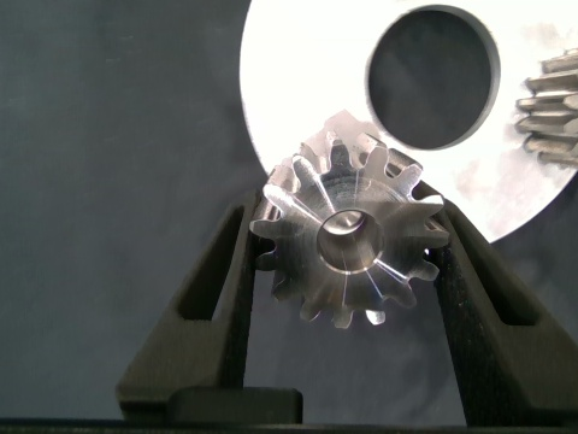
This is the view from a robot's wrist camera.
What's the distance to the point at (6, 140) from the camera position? I'd estimate 15.1 cm.
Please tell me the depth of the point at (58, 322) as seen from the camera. Roughly 16.9 cm.
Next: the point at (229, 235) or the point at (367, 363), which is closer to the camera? That's the point at (229, 235).
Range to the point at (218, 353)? Estimated at 7.1 cm.
